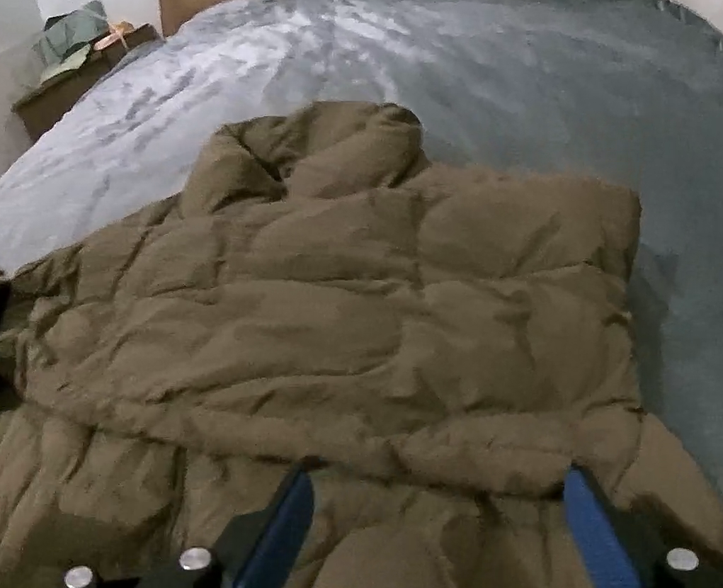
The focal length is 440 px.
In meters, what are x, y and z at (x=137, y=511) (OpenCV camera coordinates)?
(-0.115, 0.099, 0.174)

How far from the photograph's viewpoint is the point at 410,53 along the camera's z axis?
2.035 ft

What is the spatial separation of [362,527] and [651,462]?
11.5cm

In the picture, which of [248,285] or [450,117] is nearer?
[248,285]

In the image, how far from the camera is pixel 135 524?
0.168 meters

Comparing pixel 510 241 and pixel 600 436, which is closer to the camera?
pixel 600 436

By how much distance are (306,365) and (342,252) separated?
0.069m

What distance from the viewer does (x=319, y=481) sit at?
168 millimetres

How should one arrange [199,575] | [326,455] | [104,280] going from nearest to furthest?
[199,575]
[326,455]
[104,280]

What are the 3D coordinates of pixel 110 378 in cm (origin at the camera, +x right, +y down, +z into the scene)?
(-14.6, 4.1, 21.6)

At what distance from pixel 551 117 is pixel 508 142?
0.262 ft

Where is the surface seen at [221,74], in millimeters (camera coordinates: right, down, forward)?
(-293, -442, 764)

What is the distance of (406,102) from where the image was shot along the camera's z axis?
18.60 inches

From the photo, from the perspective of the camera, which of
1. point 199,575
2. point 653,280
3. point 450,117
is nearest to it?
point 199,575

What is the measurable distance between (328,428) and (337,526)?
0.040 meters

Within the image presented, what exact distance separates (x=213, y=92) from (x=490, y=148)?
533 mm

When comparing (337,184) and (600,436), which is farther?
(337,184)

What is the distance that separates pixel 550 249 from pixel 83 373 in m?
0.276

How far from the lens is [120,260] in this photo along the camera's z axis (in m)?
0.283

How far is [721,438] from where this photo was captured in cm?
15.8

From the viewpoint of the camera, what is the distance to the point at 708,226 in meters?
0.264

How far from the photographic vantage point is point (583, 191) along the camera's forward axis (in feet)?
0.710

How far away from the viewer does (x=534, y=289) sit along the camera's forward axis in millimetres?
189
